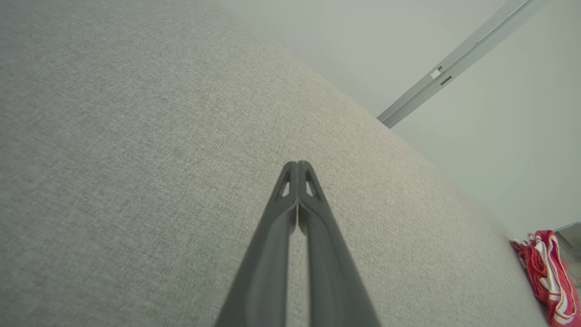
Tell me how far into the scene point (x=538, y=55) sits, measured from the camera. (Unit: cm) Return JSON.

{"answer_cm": 55.8}

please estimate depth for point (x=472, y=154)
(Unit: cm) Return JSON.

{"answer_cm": 79.5}

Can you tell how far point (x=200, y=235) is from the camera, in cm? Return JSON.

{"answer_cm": 14.3}

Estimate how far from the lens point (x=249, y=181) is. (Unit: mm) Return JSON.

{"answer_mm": 183}

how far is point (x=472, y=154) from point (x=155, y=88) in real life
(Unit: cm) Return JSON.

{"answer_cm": 99.2}

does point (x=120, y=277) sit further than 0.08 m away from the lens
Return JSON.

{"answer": true}

